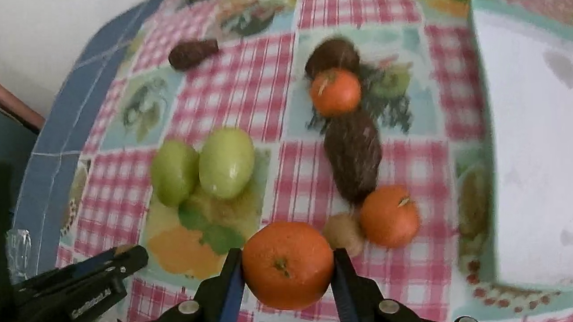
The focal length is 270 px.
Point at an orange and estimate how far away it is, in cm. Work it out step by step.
Pixel: (287, 260)
Endpoints: (242, 265), (333, 265)
Size in the image = 333 − 242 = 91 px
True size ≈ 3.6 cm
Distance from the camera = focal length × true size ÷ size in the image = 270 × 3.6 ÷ 91 = 10.7 cm
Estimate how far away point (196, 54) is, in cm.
25.3
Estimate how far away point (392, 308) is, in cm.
7.3
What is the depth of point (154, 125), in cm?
26.1
